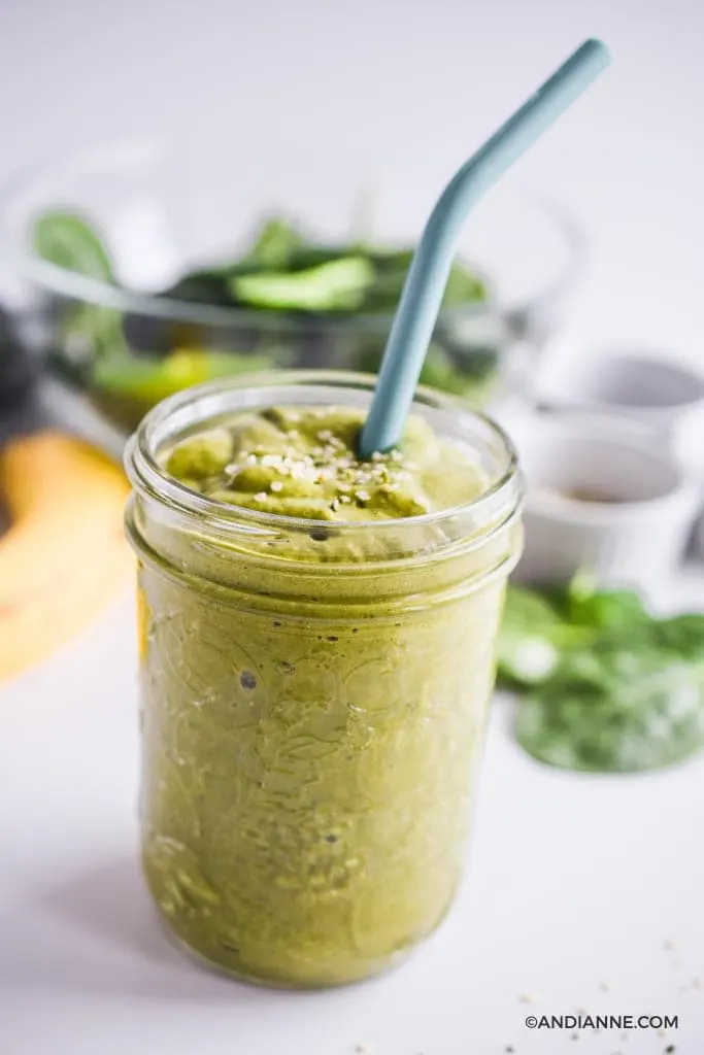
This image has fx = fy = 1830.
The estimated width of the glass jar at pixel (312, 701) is seven centimetres.
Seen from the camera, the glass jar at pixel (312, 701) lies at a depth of thirty-eight centimetres.
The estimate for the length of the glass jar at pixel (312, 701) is thirteen centimetres.
